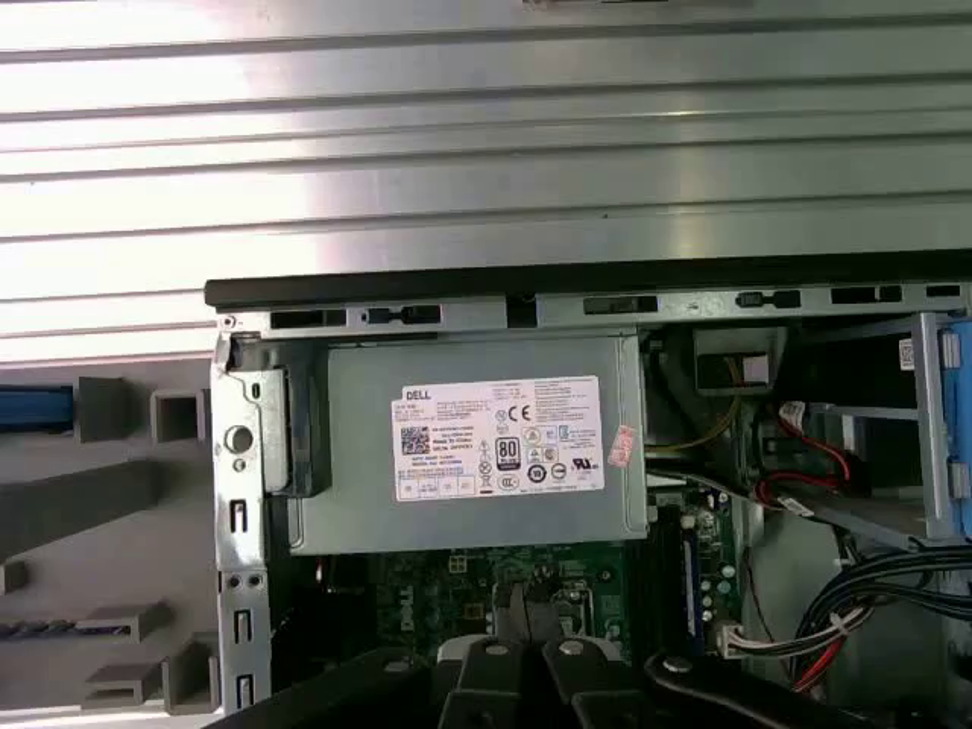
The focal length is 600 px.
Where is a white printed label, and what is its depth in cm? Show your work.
Position in the image: (511, 436)
Opposite edges: (394, 443), (600, 433)
Apparent span = sqrt((600 - 394)^2 + (443 - 433)^2) = 206 px
Actual span ≈ 7.6 cm
Depth = focal length * actual span / apparent span = 600 * 7.6 / 206 = 22.1 cm
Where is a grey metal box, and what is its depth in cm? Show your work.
Position in the image: (356, 517)
Opposite edges: (459, 340), (470, 546)
Apparent span = sqrt((470 - 459)^2 + (546 - 340)^2) = 206 px
Actual span ≈ 7.6 cm
Depth = focal length * actual span / apparent span = 600 * 7.6 / 206 = 22.1 cm
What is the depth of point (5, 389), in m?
0.289
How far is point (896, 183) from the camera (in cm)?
38.8
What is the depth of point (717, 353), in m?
0.229
